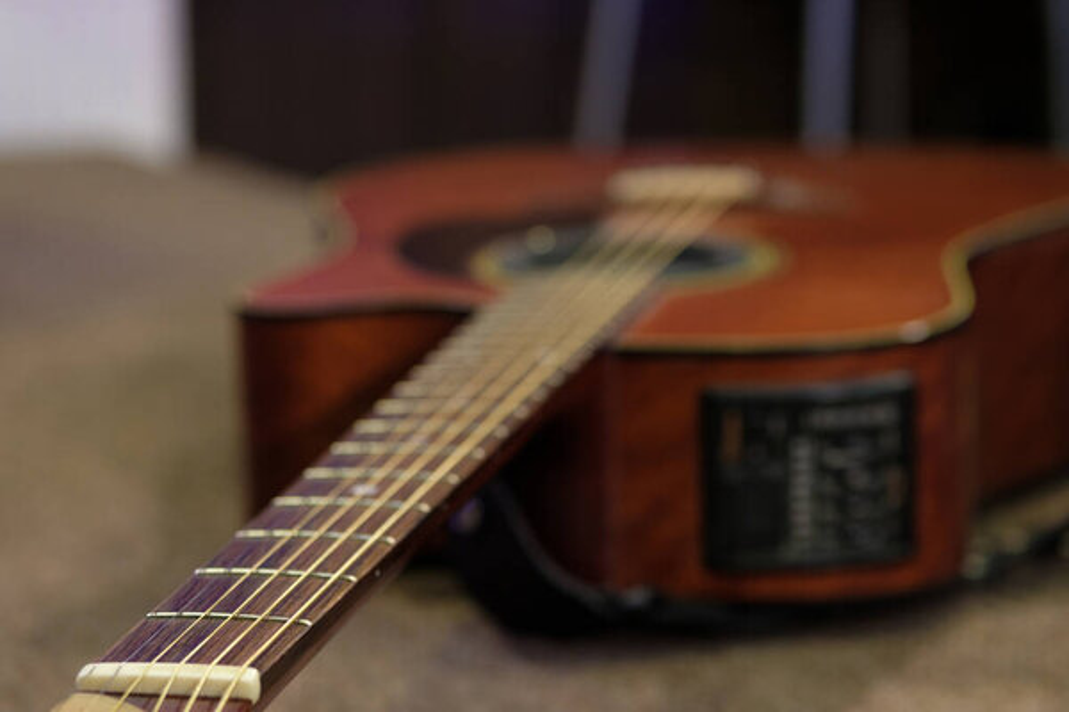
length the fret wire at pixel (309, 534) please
46 mm
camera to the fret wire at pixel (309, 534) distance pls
649 mm
